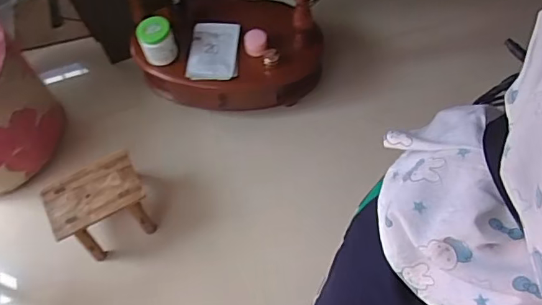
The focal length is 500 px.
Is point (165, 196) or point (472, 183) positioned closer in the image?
point (472, 183)

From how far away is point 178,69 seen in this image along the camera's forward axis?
4.862 feet

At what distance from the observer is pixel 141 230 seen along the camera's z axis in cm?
144.6

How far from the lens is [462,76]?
157.8 centimetres

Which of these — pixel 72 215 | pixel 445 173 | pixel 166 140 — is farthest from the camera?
pixel 166 140

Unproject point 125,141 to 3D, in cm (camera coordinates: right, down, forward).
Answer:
(-48.6, -3.6, 166.4)

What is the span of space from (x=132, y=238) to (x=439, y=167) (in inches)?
45.28

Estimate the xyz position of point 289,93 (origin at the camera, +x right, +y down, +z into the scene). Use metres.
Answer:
(0.057, -0.183, 1.531)

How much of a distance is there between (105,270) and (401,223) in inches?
43.82

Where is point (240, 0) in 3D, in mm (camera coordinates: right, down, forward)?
(-100, -491, 1613)

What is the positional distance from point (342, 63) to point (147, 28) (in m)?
0.63

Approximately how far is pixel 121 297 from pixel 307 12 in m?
0.92

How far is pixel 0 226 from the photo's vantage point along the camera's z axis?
1.81 metres

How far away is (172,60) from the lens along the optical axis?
1474 mm

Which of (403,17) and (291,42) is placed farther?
(403,17)

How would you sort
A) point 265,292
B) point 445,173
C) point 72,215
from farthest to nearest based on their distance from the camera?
1. point 265,292
2. point 72,215
3. point 445,173

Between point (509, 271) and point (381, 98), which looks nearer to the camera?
point (509, 271)

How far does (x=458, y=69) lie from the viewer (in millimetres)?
1596

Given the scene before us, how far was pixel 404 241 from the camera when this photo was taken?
0.49 meters

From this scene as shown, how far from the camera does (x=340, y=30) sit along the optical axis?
1.70 m

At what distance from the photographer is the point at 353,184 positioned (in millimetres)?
1516

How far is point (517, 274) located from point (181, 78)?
1.18 meters

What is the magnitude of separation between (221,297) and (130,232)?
325 mm
